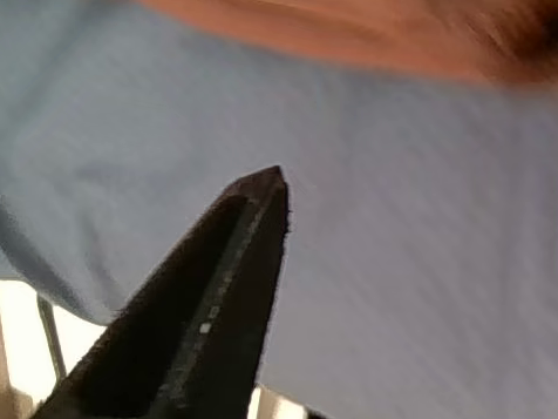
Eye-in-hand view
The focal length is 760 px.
Prompt: Looking at this photo, what's the depth of point column 549, row 301 in cm?
Response: 22.1cm

Prompt: Estimate how far from the lens point column 130, row 227 is. Give it in cm.
Response: 35.8cm

Prompt: Tell me the distance from the viewpoint to point column 444, row 224. Give it in cm.
Response: 24.0cm

Prompt: What distance is there between point column 553, row 363 and point column 442, row 124 in cm?
Response: 8.4cm

Prompt: Do you think point column 140, row 187 or point column 362, row 331 is closer to the camera?
Response: Point column 362, row 331

Prompt: Say the depth of point column 553, row 363. Give it in cm.
Response: 22.7cm

Prompt: Would you say point column 442, row 124 lies more than 30cm from where the camera is? Write 1 for yes and 0 for no.
Response: 0

